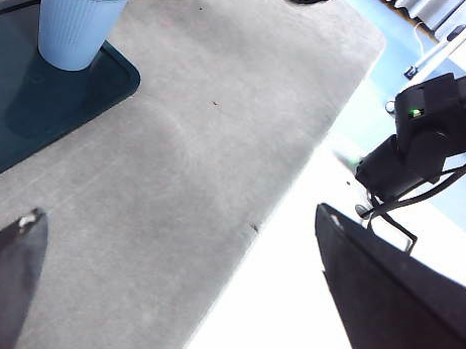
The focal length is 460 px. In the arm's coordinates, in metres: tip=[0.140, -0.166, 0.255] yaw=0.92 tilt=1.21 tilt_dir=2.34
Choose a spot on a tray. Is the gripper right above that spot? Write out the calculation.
Tray: at (23, 103)
Going straight down, the gripper lands: below the picture
Error right in the picture ≈ -0.073 m
Error up in the picture ≈ 0.241 m
Picture right, in the arm's axes = (cos(yaw), sin(yaw)) = (cos(0.92), sin(0.92)) = (0.606, 0.796)
Picture up, in the arm's axes = (-sin(yaw), cos(yaw)) = (-0.796, 0.606)
Move = error right × picture right + error up × picture up = -0.073 × (0.606, 0.796) + 0.241 × (-0.796, 0.606) = (-0.236, 0.088) m
Target = tip + move = (0.140, -0.166) + (-0.236, 0.088) = (-0.096, -0.078) m
Length of the move = √((-0.236)² + 0.088²) = 0.252 m
Lined up (within 0.02 m)? 0.252 ≥ 0.02, so no
